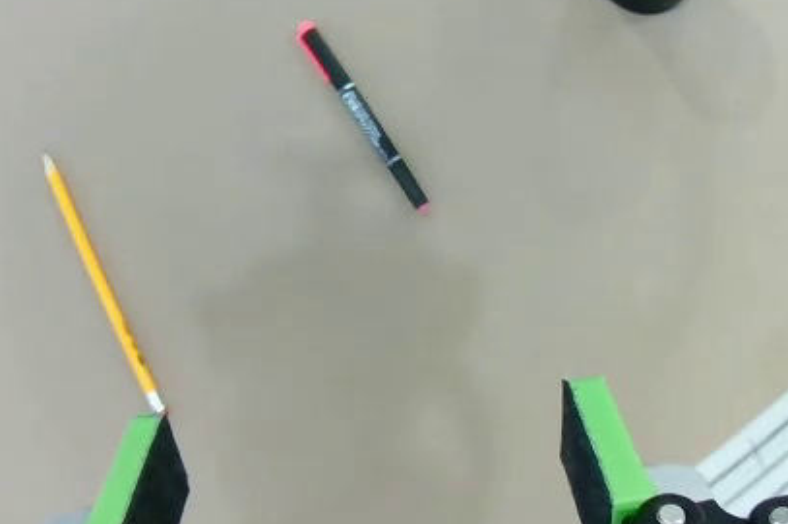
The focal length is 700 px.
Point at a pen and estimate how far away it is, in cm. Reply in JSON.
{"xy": [312, 43], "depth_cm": 42.1}
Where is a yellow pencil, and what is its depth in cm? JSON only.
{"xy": [80, 240], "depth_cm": 42.0}
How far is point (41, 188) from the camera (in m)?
0.42
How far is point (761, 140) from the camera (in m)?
0.43
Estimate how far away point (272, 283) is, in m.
0.43
